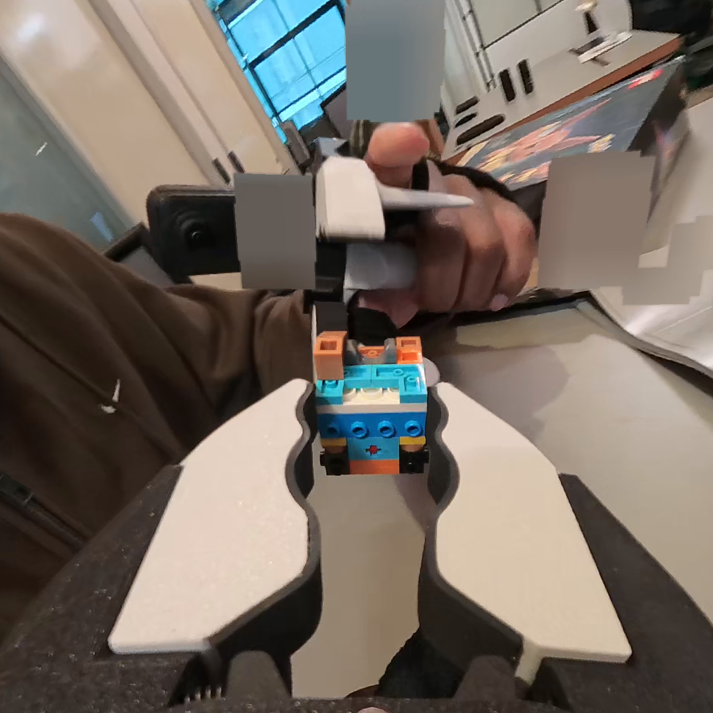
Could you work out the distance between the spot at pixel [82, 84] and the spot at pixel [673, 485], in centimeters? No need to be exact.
312 cm
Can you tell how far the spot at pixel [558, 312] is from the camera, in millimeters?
384 mm
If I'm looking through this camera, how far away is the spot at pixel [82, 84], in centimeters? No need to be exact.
256 cm
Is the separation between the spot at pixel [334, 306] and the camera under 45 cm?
yes
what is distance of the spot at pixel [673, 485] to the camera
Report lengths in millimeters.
209 mm
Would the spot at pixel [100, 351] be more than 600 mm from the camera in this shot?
no
